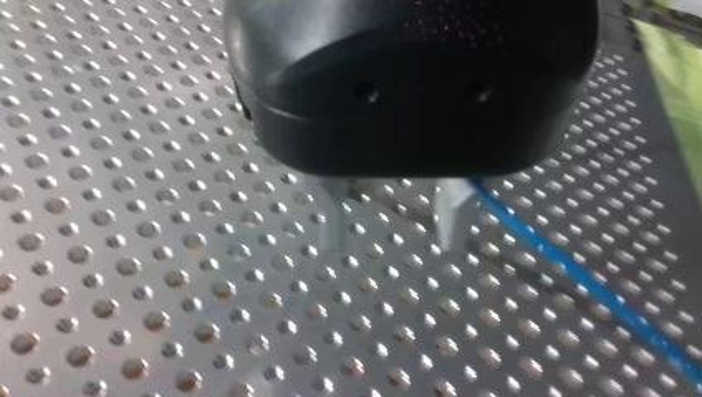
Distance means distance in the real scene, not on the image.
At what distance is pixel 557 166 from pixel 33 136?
0.939 feet

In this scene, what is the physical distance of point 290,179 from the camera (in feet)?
0.85

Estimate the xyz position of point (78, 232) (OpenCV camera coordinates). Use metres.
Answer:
(-0.118, 0.008, 0.215)

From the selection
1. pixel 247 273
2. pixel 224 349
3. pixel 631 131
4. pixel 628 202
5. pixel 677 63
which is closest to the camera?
pixel 224 349

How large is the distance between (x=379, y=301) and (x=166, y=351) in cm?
9.2

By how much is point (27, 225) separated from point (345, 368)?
14.5 cm

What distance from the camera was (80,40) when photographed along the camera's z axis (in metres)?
0.28

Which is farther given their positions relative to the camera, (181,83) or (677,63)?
(677,63)

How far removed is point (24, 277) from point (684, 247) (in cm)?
33.8

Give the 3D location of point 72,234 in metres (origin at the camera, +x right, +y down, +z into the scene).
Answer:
(-0.120, 0.008, 0.214)

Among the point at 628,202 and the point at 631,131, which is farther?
the point at 631,131

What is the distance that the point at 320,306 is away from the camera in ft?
0.72

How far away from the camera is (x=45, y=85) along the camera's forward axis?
25.7 cm

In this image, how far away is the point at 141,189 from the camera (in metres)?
0.23

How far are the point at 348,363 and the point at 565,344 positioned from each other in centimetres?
10.7

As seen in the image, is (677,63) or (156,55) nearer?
(156,55)

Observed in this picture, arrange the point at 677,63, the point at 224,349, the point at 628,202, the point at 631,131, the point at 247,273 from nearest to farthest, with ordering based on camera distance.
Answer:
the point at 224,349 < the point at 247,273 < the point at 628,202 < the point at 631,131 < the point at 677,63

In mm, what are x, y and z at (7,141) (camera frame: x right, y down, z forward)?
(-162, -34, 233)

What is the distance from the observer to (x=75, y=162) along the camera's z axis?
0.769ft

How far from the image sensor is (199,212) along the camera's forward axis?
0.23 metres

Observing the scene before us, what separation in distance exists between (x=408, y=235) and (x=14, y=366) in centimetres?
17.2

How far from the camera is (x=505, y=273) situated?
10.06 inches

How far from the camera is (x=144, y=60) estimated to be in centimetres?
28.4
